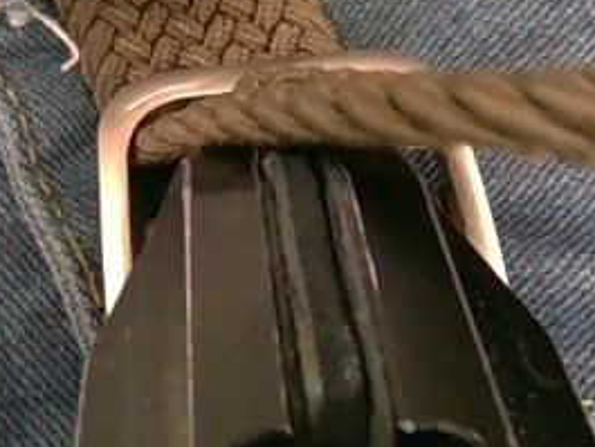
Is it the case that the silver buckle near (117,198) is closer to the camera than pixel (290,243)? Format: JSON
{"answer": false}
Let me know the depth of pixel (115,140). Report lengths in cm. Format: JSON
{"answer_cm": 9.3}
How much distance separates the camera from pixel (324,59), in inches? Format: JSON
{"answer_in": 4.0}
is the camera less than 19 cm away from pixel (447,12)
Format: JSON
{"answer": true}
